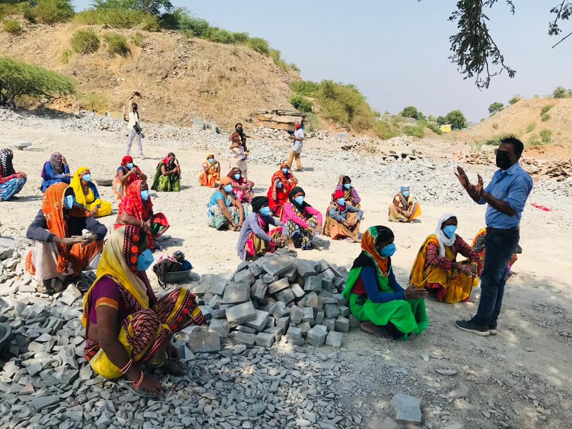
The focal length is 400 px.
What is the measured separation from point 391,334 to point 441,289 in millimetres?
1335

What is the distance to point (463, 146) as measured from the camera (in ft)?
94.4

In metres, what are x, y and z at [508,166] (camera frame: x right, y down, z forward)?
(2.11, -0.46, 3.79)

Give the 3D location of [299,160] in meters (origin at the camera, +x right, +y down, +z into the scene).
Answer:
(0.48, -1.98, 14.50)

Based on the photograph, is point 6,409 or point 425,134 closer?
point 6,409

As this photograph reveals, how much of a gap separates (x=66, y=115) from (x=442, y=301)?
19.9 m

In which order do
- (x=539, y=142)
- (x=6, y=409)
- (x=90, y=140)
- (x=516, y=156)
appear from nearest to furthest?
1. (x=6, y=409)
2. (x=516, y=156)
3. (x=90, y=140)
4. (x=539, y=142)

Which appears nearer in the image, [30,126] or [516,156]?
[516,156]

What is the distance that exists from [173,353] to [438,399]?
6.99 ft

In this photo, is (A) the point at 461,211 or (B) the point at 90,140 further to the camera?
(B) the point at 90,140

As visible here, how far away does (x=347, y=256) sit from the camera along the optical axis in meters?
6.75

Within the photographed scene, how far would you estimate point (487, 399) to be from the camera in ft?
10.6

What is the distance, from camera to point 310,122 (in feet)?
90.3

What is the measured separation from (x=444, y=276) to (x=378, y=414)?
246 centimetres

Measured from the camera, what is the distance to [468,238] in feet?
27.0

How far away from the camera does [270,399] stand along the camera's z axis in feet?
9.95

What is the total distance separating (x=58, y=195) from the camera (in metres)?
4.32

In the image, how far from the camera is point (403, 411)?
115 inches

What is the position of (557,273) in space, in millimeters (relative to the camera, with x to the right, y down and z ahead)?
(4321, 946, 6340)

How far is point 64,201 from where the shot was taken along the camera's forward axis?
14.2 ft

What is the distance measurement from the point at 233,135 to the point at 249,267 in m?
6.89

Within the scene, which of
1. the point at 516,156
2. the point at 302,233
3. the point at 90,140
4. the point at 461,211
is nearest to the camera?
the point at 516,156

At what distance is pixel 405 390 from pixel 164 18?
36.1 metres
